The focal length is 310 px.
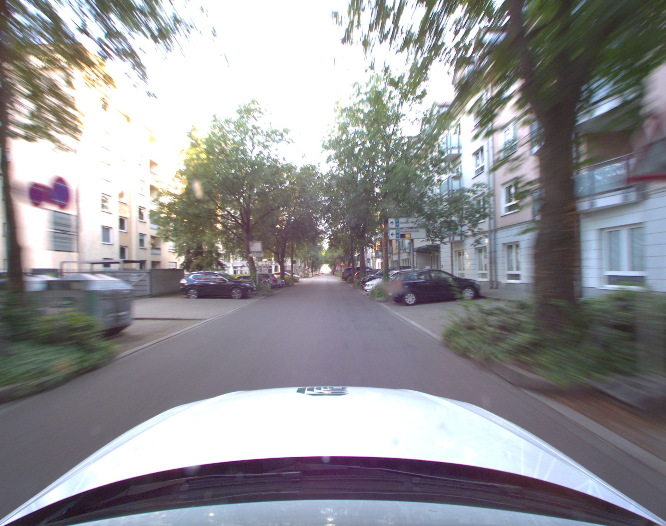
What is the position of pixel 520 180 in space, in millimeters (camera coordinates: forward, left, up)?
(4830, -2804, 1228)

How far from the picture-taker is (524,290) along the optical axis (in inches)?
576

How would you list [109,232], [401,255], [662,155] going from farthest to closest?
[401,255]
[109,232]
[662,155]

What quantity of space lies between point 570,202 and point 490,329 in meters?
2.22

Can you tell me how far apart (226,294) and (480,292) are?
13.8 metres

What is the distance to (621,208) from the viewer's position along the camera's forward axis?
10034 millimetres

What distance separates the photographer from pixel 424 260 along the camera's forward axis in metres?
31.3

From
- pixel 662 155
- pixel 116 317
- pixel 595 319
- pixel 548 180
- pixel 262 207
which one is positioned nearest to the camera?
pixel 662 155

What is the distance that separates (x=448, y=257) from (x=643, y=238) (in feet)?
46.6

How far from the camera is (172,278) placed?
20961 mm

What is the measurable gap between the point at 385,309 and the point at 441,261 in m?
14.2

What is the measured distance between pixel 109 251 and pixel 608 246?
3280cm

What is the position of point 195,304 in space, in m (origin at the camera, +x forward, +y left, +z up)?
(15.31, 7.15, -2.11)

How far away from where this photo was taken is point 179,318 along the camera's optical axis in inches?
423

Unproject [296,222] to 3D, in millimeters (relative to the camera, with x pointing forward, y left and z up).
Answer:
(30304, 3747, 3957)

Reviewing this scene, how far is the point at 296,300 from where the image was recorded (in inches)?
649

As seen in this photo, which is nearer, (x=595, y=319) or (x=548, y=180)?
(x=548, y=180)

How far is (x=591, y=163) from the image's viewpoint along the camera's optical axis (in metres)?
4.64

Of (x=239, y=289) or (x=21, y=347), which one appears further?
(x=239, y=289)

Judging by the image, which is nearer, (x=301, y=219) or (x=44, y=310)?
(x=44, y=310)

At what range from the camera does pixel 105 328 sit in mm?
5602

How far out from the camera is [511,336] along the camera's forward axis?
4.81 meters

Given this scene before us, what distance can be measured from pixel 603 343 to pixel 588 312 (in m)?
0.81
